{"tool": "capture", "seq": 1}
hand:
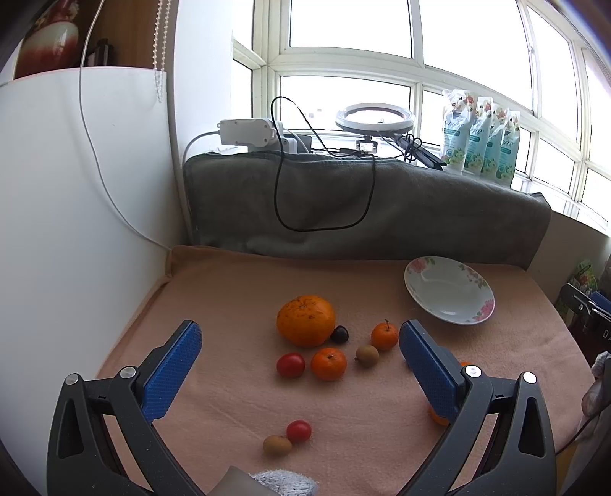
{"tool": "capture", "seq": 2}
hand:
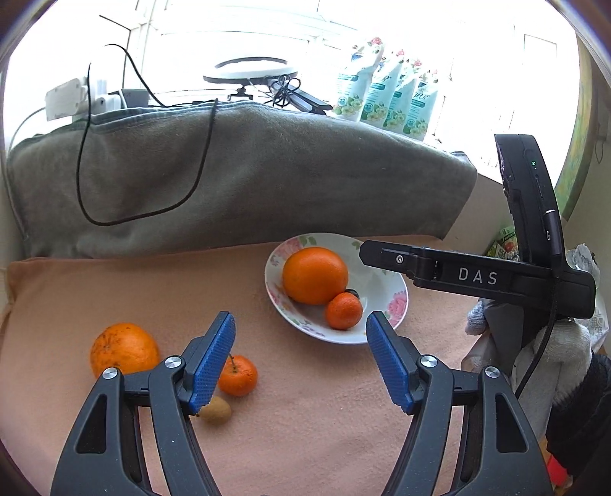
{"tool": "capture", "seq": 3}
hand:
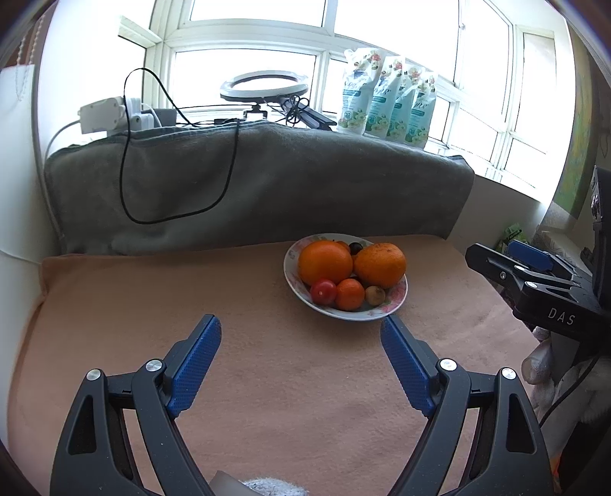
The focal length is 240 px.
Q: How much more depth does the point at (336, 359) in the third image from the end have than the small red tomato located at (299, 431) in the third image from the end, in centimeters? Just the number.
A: 6.3
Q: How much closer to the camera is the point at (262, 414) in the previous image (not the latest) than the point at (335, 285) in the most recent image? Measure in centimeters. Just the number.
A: 11.0
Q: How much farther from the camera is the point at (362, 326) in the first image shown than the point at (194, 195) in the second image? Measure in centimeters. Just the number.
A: 7.4
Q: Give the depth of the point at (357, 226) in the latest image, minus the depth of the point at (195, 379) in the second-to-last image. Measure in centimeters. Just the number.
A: 34.0
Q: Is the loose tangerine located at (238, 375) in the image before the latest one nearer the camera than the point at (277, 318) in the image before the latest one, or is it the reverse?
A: loose tangerine located at (238, 375) in the image before the latest one
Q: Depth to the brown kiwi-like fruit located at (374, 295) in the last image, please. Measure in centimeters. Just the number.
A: 28.2
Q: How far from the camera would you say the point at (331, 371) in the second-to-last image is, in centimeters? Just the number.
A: 21.2
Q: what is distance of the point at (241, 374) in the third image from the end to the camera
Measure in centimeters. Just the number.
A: 24.8
